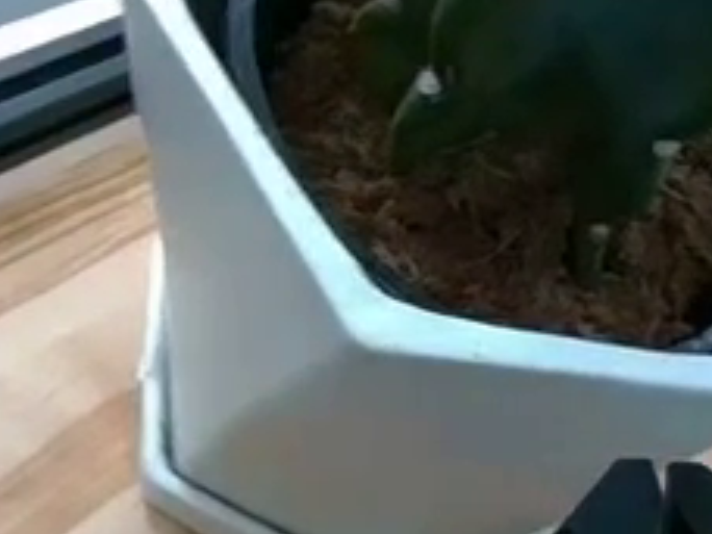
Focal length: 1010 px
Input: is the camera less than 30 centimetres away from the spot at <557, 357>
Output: Yes
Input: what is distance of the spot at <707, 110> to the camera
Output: Around 14.4 centimetres
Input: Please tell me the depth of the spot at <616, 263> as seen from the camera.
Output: Around 18.2 centimetres
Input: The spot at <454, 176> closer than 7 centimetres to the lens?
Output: No
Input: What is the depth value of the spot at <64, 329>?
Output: Around 28.8 centimetres
